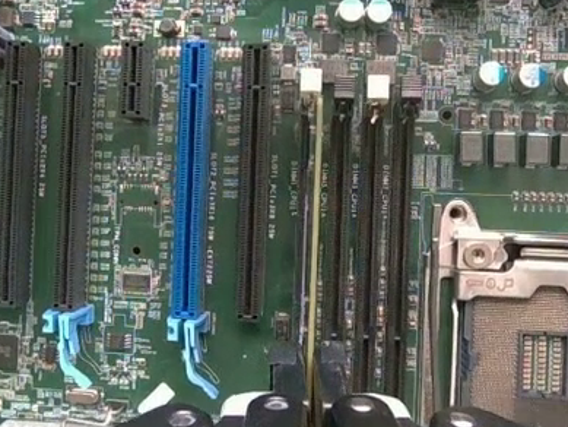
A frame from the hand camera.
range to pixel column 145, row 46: 18.5 centimetres
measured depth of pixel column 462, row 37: 18.8 centimetres
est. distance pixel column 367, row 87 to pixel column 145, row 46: 7.4 centimetres
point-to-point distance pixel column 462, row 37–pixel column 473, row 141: 3.5 centimetres
